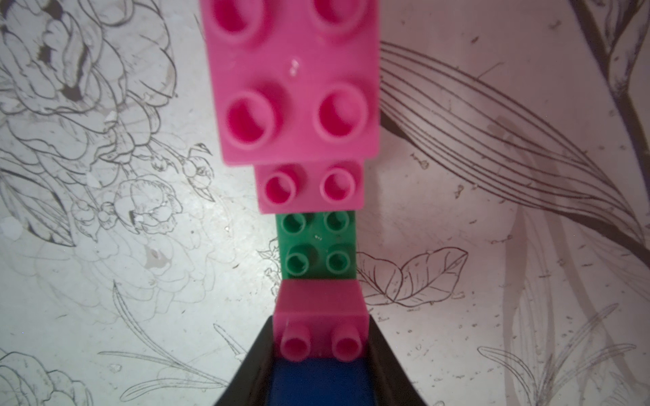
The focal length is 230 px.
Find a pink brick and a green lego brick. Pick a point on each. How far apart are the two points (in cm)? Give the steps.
Pink brick: pixel (321, 319), depth ≈ 7.5 cm
Green lego brick: pixel (317, 237), depth ≈ 9.0 cm
Offset across the image ≈ 2.3 cm
Depth offset = 9.0 - 7.5 = 1.5 cm
Straight-line distance = √(offset across the image² + depth offset²) = √(2.3² + 1.5²) = 2.7 cm
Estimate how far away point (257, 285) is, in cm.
11.9
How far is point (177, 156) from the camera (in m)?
0.104
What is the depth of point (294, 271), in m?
0.091
